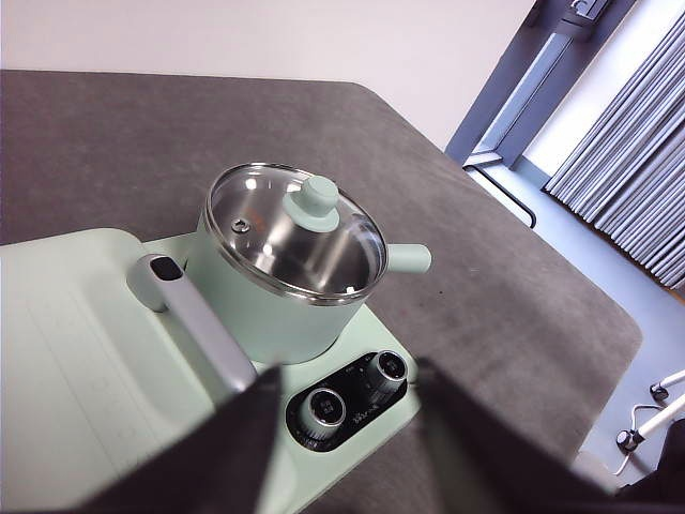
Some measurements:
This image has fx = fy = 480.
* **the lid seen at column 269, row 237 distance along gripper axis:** 0.25 m
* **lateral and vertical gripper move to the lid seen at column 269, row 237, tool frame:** Left by 0.06 m / down by 0.04 m
